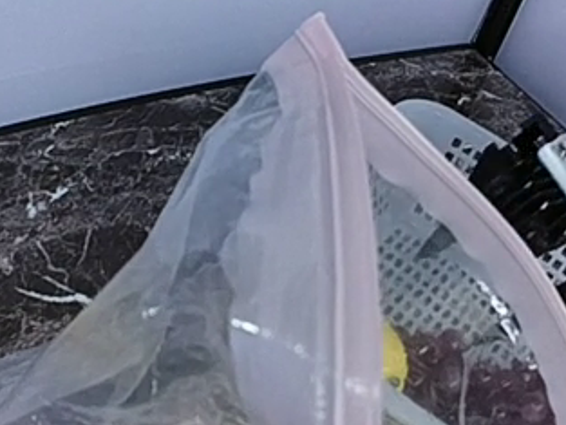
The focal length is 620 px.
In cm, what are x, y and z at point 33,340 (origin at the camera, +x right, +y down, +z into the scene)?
(-17.2, 8.7, 39.7)

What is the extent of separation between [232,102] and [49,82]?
18.3 centimetres

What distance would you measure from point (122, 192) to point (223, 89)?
181 mm

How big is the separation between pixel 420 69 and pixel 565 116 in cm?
23.6

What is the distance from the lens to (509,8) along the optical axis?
2.647 ft

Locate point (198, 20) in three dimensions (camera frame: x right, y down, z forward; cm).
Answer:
(-8.7, -18.9, 59.5)

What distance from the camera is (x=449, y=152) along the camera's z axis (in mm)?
499

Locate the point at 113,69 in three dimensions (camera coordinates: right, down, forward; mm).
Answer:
(-168, -137, 582)

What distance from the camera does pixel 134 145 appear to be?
546 millimetres

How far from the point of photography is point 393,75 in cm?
72.0

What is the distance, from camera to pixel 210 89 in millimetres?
627

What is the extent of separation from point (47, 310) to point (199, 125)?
24.2 centimetres

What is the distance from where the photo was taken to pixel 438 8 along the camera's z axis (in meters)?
0.772

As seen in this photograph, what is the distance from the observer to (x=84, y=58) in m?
0.555

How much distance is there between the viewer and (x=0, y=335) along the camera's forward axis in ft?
1.293

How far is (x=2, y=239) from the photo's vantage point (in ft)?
1.471
